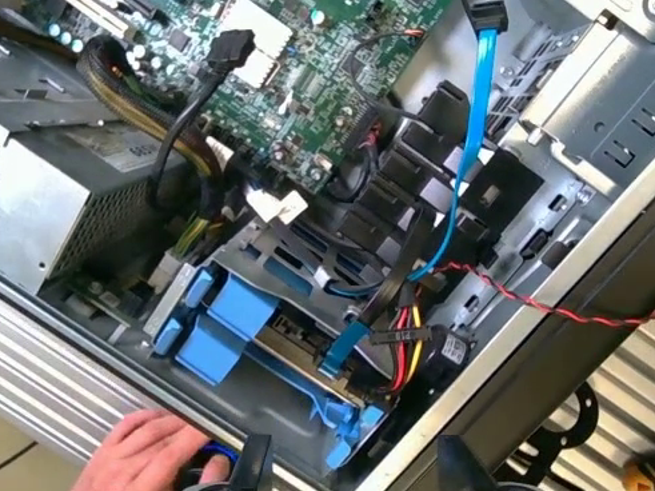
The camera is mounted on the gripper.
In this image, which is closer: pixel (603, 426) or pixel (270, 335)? pixel (270, 335)
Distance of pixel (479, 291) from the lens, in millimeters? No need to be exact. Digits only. 299
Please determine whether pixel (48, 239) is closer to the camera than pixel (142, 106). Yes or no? yes
